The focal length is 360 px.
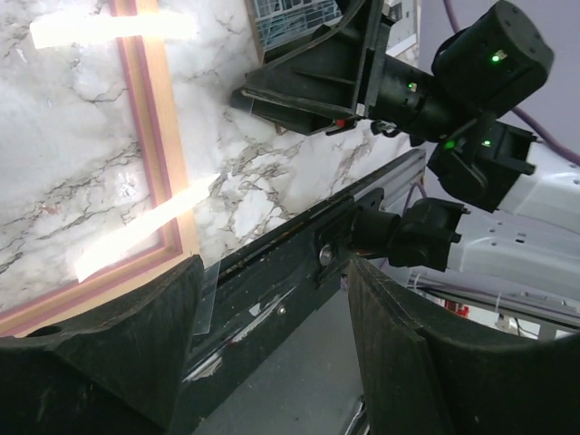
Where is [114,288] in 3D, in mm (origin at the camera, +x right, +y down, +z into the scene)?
(-124, 46, 245)

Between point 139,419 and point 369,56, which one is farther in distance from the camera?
point 369,56

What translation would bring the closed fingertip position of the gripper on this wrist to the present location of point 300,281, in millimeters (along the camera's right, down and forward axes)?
(16, 55, 291)

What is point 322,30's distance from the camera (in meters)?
0.325

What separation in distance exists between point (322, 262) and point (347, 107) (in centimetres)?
24.0

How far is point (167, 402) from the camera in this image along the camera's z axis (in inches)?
4.13

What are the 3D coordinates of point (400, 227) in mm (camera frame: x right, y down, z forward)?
(137, 8, 451)

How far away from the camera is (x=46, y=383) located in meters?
0.053

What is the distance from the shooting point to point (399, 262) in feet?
1.505

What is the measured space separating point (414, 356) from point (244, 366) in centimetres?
34.0

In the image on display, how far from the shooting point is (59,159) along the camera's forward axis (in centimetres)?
20.6

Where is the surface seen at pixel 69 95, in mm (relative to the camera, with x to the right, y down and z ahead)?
(-130, -74, 204)

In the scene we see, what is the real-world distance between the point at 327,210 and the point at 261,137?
6.34 inches

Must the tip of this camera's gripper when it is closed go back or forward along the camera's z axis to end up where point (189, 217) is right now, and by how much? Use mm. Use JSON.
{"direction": "forward", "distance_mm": 117}

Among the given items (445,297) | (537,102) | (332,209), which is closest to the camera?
(332,209)

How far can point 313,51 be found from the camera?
265 mm

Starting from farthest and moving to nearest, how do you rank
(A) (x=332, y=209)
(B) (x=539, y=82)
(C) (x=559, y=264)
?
1. (A) (x=332, y=209)
2. (C) (x=559, y=264)
3. (B) (x=539, y=82)

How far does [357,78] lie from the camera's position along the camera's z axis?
265 millimetres

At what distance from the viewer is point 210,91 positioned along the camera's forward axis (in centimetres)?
28.5

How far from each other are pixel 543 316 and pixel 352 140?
50.6cm

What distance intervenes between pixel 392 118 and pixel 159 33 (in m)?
0.198

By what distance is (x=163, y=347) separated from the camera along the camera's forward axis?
0.102 m

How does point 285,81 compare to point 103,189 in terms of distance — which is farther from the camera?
point 285,81

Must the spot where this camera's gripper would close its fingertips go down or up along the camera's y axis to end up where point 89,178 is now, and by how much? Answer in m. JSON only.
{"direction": "up", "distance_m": 0.046}

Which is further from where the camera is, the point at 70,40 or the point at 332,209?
the point at 332,209

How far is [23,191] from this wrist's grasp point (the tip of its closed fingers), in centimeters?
15.4

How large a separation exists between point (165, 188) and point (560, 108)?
63.7cm
